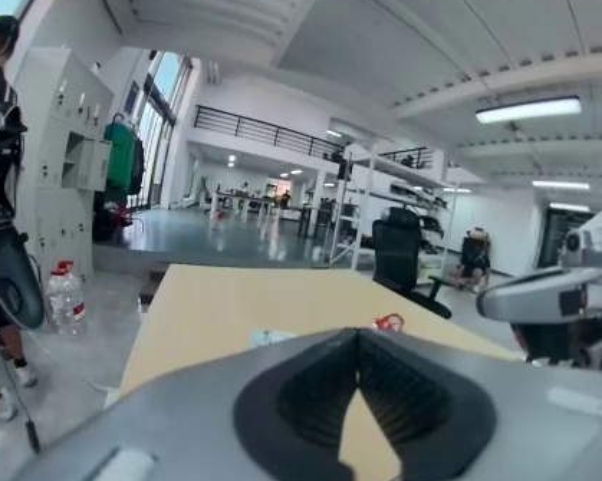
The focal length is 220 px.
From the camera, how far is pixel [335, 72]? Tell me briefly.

Pixel [335, 72] lies at roughly 2.2 m from the camera.

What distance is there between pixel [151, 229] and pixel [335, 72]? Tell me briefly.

The estimated distance from pixel [335, 72] to pixel [151, 229] is 3.5 m.

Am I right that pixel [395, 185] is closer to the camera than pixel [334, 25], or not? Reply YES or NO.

NO

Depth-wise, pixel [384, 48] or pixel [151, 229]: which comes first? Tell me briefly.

The nearer to the camera, of pixel [384, 48] and pixel [151, 229], is pixel [384, 48].

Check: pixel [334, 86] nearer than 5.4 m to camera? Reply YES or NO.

YES

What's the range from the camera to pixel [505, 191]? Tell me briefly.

Pixel [505, 191] lies at roughly 3.8 m from the camera.

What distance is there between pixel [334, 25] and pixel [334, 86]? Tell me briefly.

The 3D distance between pixel [334, 25] and pixel [334, 86] comes to 1.0 m.

